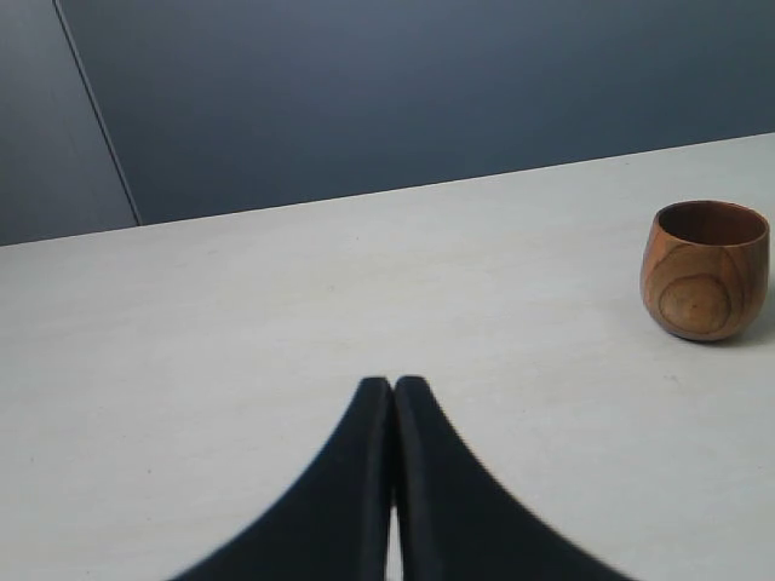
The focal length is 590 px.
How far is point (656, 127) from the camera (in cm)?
89.8
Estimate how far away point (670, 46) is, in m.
0.846
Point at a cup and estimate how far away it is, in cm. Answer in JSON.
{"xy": [706, 257], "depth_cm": 36.1}
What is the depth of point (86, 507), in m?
0.341
